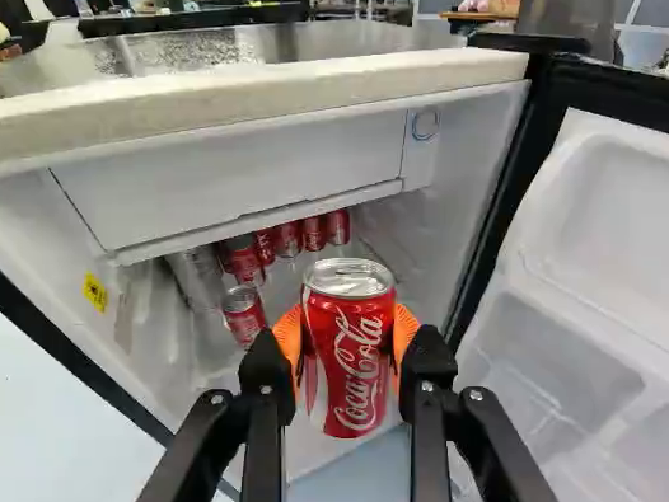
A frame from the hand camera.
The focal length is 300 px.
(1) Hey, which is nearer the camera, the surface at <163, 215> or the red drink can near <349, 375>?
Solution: the red drink can near <349, 375>
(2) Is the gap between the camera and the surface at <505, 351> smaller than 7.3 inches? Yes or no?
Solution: no
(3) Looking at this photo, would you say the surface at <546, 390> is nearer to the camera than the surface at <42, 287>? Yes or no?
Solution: no
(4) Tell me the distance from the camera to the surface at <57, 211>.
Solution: 9.0 inches
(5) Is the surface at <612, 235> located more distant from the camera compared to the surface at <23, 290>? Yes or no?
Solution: yes
